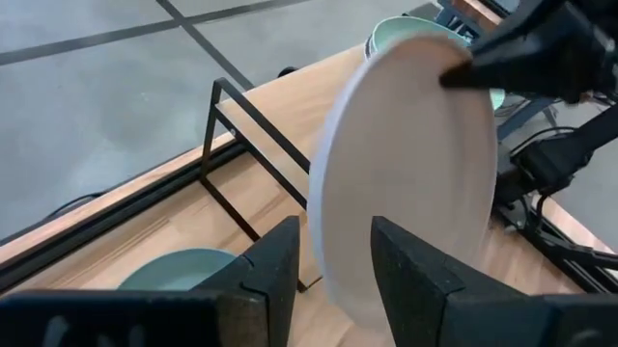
> If I pad the canvas so the white plate at (404,162) ends up centred, which side needs no padding, left or right?
left
> To move the white plate at (404,162) off the picture by the shortest route, should it be slid left or right?
right
> If only the left half of the picture were blacked out, would the light blue plate at (177,271) be mostly blacked out too?
yes
